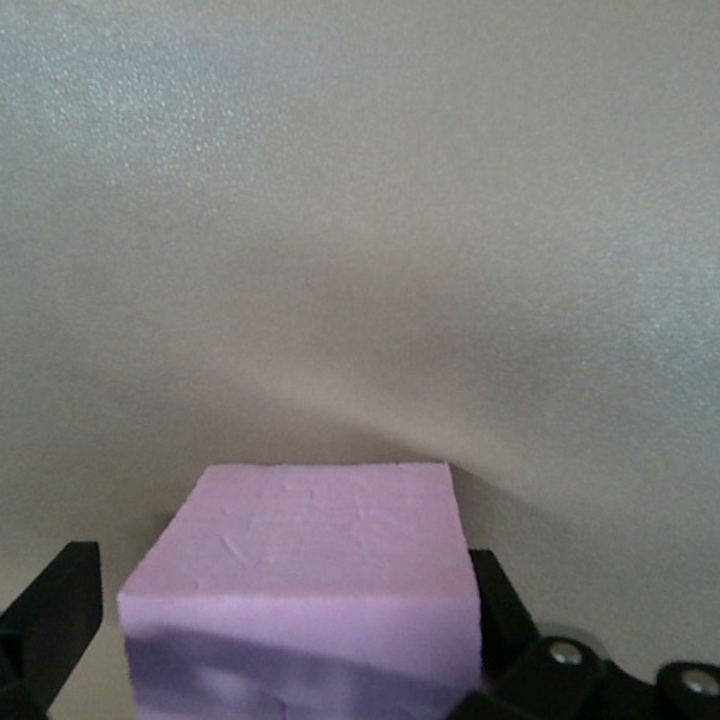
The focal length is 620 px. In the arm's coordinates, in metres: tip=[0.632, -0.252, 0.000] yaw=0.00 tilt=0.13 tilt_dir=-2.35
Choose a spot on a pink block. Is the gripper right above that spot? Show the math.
Pink block: at (303, 592)
Where the gripper would land: (284, 566)
Offset right in the picture ~ 0.013 m
Offset up in the picture ~ 0.032 m, ignoring height (the point only appears below the landing spot because of the viewpoint)
Picture right, in the arm's axes = (cos(yaw), sin(yaw)) = (cos(0.00), sin(0.00)) = (1.000, 0.000)
Picture up, in the arm's axes = (-sin(yaw), cos(yaw)) = (0.000, 1.000)
Move = offset right * picture right + offset up * picture up = 0.013 * (1.000, 0.000) + 0.032 * (0.000, 1.000) = (0.013, 0.032) m
Target = tip + move = (0.632, -0.252) + (0.013, 0.032) = (0.645, -0.220) m
Length of the move = sqrt(0.013**2 + 0.032**2) = 0.035 m
Lined up (within 0.02 m)? 0.035 >= 0.02, so no
